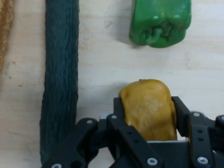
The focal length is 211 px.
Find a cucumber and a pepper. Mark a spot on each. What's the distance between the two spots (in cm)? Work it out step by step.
Cucumber: at (60, 80), depth ≈ 22.2 cm
Pepper: at (160, 22), depth ≈ 21.6 cm
Offset in the image plane ≈ 11.9 cm
Depth offset = 22.2 - 21.6 = 0.6 cm
Total distance = √(offset in the image plane² + depth offset²) = √(11.9² + 0.6²) = 11.9 cm
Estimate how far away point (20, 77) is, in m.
0.250
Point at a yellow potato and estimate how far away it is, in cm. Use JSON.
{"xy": [150, 106], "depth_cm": 16.9}
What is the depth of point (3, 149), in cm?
22.8
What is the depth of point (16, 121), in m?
0.237
